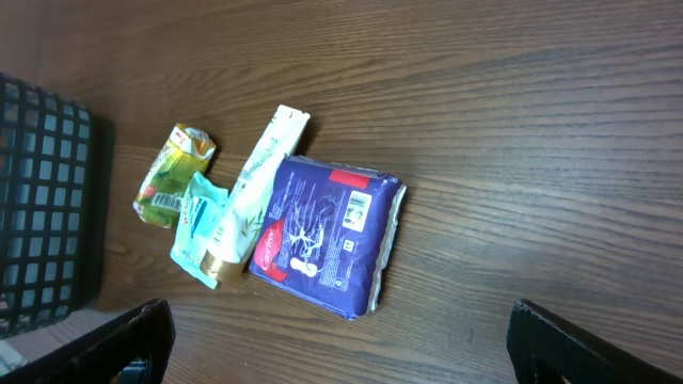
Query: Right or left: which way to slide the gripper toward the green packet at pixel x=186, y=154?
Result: That's left.
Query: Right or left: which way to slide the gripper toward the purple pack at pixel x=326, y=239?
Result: That's left.
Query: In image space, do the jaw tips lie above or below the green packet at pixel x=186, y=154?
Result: In the camera image, the jaw tips are below the green packet at pixel x=186, y=154.
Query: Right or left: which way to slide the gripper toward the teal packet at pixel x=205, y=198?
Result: That's left.
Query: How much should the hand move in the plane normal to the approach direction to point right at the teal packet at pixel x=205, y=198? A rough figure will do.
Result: The sideways and vertical offset from the gripper's axis to the teal packet at pixel x=205, y=198 is 17 cm to the left and 12 cm down.
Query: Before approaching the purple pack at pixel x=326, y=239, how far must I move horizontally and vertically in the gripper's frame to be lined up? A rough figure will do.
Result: Aligning the claw with the purple pack at pixel x=326, y=239 in the tool frame takes 1 cm to the left and 10 cm down.
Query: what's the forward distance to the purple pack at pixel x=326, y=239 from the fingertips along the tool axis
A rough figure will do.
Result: 19 cm ahead.
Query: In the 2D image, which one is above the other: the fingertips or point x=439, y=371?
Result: In the 2D image, the fingertips are above point x=439, y=371.
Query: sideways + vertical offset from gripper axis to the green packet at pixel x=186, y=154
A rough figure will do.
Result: Shift 19 cm to the left and 7 cm down.
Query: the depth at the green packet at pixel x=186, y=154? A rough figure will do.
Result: Its depth is about 43 cm.
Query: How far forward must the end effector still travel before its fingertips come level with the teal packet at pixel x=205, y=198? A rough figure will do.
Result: About 31 cm along the axis.
